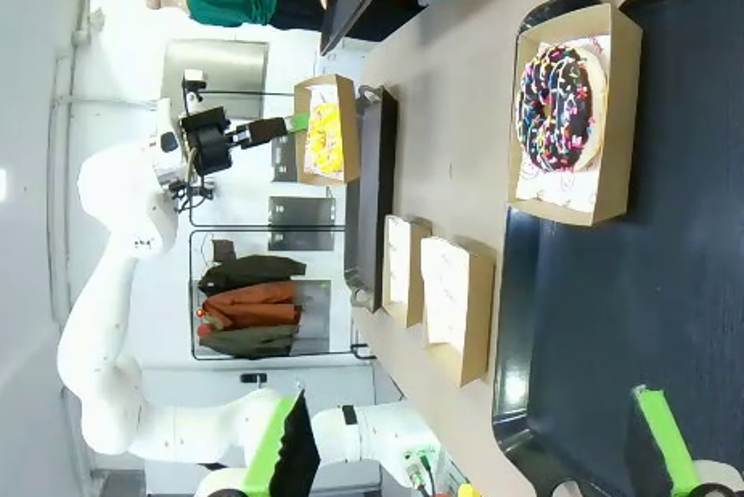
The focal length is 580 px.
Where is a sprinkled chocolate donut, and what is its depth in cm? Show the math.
Pixel: (556, 94)
Edges: (555, 45), (555, 171)
Size in the image = 171 - 45 = 126 px
True size ~ 9.0 cm
Depth = focal length * true size / size in the image = 580 * 9.0 / 126 = 41.4 cm
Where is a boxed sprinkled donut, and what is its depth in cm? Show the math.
Pixel: (577, 61)
Edges: (565, 222), (581, 10)
Size in the image = sqrt((581 - 565)**2 + (222 - 10)**2) = 213 px
True size ~ 15.0 cm
Depth = focal length * true size / size in the image = 580 * 15.0 / 213 = 40.8 cm
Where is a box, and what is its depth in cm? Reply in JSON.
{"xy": [592, 195], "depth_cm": 37.3}
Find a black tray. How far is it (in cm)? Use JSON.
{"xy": [659, 296], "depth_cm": 35.3}
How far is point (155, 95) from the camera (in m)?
3.738
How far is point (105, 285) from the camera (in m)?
0.795
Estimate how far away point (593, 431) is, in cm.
41.7
